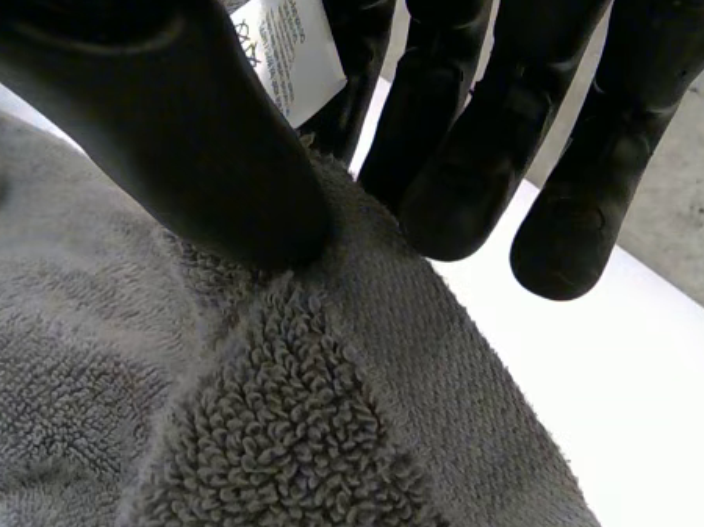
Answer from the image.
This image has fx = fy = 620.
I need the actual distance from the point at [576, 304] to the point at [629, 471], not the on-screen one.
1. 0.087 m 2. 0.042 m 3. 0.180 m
3.
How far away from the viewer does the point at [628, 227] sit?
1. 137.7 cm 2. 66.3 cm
2.
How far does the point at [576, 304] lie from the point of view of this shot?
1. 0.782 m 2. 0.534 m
2.
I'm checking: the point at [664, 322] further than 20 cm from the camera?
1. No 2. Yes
2.
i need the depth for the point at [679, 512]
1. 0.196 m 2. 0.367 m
2.
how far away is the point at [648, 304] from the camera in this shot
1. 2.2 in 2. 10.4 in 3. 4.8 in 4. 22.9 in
4.
